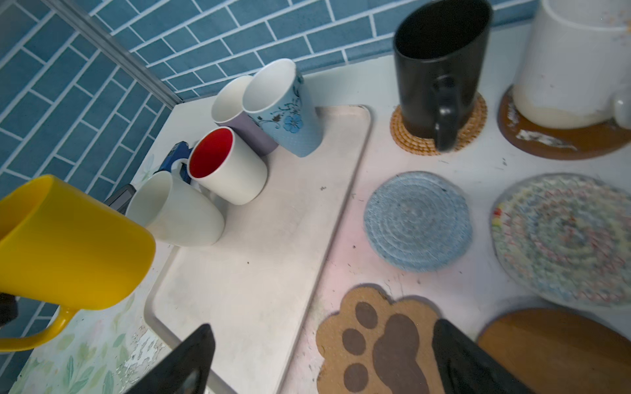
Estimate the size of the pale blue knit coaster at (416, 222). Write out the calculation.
Actual span ≈ 10.6 cm
Opposite edges: (412, 171), (423, 271)
Apparent span = √((423 - 412)² + (271 - 171)²) = 101 px
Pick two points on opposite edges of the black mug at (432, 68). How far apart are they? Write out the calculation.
Actual span ≈ 8.0 cm
Opposite edges: (394, 60), (479, 79)
Apparent span = √((479 - 394)² + (79 - 60)²) = 87 px
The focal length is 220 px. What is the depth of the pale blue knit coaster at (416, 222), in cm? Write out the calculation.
Distance from the camera = focal length · actual span / apparent span = 220 · 10.6 / 101 = 23.1 cm
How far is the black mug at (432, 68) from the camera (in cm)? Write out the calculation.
Distance from the camera = focal length · actual span / apparent span = 220 · 8.0 / 87 = 20.2 cm
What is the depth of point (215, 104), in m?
0.350
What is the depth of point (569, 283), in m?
0.171
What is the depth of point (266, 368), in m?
0.241
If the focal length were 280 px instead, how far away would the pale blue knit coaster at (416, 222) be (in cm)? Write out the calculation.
Distance from the camera = focal length · actual span / apparent span = 280 · 10.6 / 101 = 29.4 cm
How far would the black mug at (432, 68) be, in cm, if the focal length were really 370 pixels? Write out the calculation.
Distance from the camera = focal length · actual span / apparent span = 370 · 8.0 / 87 = 34.0 cm
